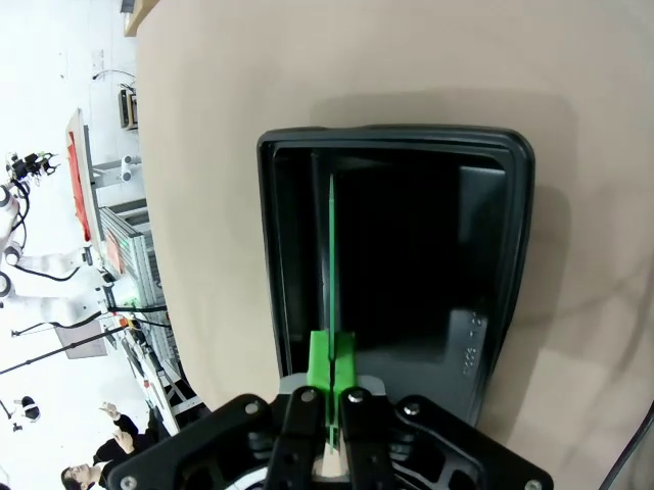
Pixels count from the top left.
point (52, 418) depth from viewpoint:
2.27 m
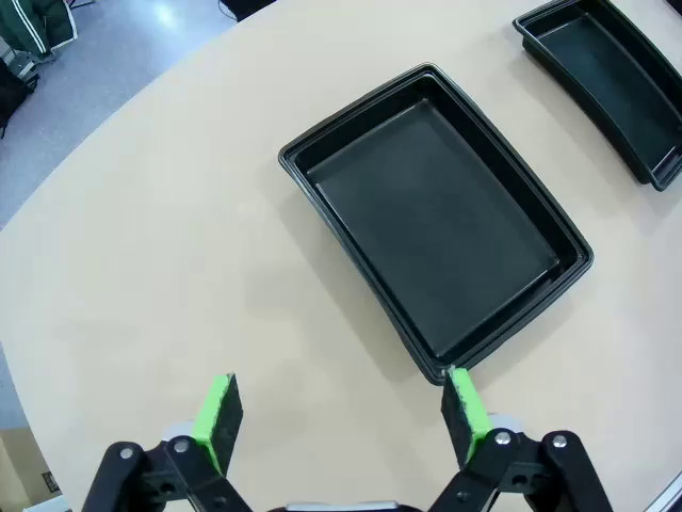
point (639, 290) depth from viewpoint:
0.24 m
